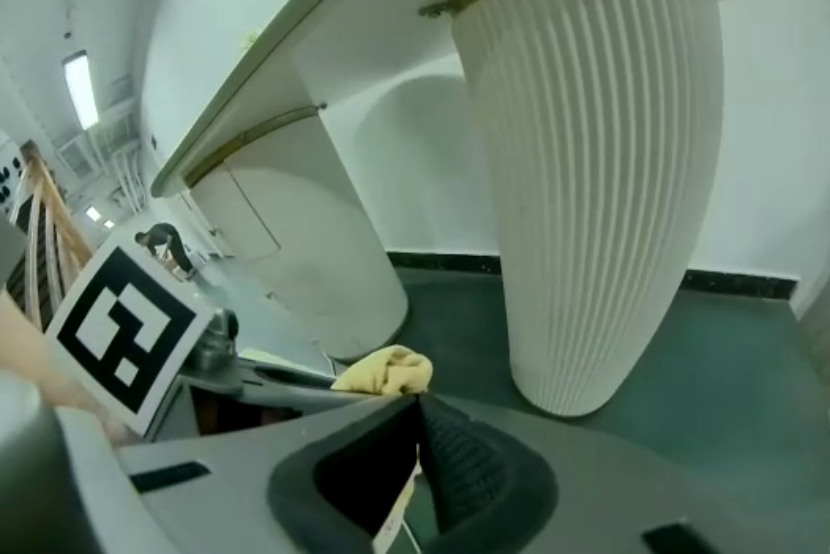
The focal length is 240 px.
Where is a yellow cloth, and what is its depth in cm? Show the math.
Pixel: (393, 371)
Endpoints: (346, 370), (431, 370)
Size in the image = 431 - 346 = 85 px
True size ≈ 6.4 cm
Distance = focal length · true size / size in the image = 240 · 6.4 / 85 = 18.1 cm
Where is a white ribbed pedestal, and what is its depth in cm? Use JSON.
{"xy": [617, 145], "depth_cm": 13.2}
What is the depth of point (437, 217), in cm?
85.4
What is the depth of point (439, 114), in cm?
60.2
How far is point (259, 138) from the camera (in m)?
0.384
